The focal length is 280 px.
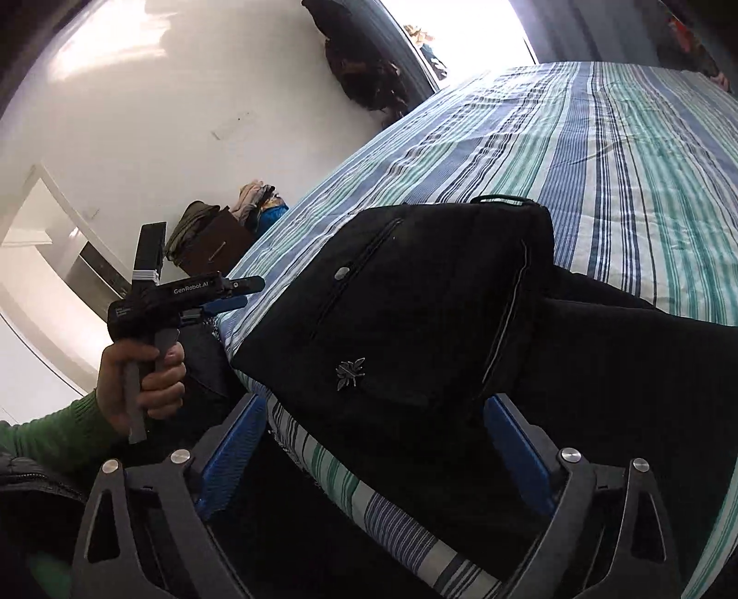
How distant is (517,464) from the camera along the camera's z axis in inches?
2.97

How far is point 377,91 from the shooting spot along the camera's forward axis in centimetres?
184.2

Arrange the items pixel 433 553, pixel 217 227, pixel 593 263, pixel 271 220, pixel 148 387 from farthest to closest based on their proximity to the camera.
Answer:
pixel 271 220 > pixel 217 227 > pixel 148 387 > pixel 593 263 > pixel 433 553

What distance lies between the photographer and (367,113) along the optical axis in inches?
84.59

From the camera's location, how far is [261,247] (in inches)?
25.67

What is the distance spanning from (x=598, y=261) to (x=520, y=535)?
0.651ft

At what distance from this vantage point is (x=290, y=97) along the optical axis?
1672 mm

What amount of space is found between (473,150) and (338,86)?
2316 millimetres

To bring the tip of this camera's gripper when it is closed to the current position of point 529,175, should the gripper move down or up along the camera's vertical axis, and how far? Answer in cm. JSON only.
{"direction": "up", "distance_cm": 21.9}

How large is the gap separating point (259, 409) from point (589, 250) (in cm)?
25.4

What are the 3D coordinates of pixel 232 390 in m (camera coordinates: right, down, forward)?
(-0.202, 0.104, 0.363)

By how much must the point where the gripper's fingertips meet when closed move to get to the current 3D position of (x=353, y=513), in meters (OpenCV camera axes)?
(-0.015, 0.097, 0.031)

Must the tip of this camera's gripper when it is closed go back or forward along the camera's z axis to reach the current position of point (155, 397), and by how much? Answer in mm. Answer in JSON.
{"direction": "forward", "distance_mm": 68}

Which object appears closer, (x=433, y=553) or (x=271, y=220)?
(x=433, y=553)

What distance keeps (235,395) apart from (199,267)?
4.087 ft

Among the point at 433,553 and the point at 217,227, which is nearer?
the point at 433,553

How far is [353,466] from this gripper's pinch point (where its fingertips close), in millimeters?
72

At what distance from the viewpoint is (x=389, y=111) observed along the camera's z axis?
6.878 feet

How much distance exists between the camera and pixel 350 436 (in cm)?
17.9

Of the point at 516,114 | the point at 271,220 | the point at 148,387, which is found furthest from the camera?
the point at 271,220

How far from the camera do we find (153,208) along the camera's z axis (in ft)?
4.376

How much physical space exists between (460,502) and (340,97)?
2.729 metres

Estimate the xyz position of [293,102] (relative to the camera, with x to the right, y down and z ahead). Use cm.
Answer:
(-63.1, -169.1, 170.1)

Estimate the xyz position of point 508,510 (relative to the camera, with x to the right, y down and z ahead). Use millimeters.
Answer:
(69, 98, 107)

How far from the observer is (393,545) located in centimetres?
13.2

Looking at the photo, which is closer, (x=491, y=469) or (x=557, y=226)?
(x=491, y=469)

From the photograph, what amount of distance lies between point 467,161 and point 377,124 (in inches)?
95.91
